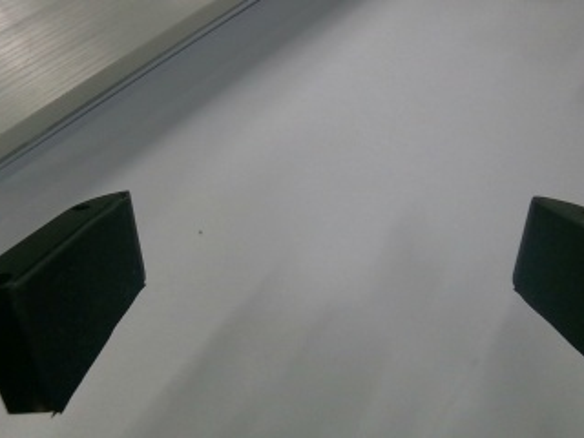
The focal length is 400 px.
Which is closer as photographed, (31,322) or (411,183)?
(31,322)

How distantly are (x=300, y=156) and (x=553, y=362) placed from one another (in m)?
0.118

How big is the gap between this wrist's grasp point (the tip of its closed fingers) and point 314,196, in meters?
0.050

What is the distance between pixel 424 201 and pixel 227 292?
0.084 meters

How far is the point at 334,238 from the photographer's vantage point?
14.9 cm

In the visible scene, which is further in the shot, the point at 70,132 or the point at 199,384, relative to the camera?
the point at 70,132

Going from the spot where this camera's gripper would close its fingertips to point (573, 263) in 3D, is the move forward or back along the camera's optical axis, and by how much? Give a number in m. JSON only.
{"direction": "back", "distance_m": 0.038}

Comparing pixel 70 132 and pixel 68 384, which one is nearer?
pixel 68 384

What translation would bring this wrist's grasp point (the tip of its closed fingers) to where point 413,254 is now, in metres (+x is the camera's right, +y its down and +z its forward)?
(0.032, 0.011, 0.033)

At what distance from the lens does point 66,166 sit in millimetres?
173

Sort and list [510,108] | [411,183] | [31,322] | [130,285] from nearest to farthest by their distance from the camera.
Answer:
1. [31,322]
2. [130,285]
3. [411,183]
4. [510,108]

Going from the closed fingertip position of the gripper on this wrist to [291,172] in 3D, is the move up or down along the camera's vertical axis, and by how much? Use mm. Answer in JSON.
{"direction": "up", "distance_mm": 22}

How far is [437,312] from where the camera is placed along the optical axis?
5.22 inches

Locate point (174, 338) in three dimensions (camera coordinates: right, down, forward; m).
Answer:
(-0.039, 0.039, 0.132)

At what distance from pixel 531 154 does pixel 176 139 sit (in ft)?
0.512

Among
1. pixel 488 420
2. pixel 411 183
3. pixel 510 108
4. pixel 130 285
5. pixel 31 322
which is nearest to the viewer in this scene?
pixel 31 322

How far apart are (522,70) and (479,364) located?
15.2cm

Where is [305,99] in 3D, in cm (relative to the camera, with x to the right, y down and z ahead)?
(0.7, -5.7, 19.0)

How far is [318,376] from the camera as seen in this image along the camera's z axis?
0.124m

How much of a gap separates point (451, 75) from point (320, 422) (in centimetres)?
16.9

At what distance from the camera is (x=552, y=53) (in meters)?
0.201

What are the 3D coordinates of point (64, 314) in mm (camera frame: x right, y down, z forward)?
(-40, 17, 70)

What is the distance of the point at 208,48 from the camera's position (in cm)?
21.2

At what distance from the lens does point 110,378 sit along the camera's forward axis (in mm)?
126

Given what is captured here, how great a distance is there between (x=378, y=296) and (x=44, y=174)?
0.148 m

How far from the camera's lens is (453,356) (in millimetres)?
125

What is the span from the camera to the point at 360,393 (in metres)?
0.120
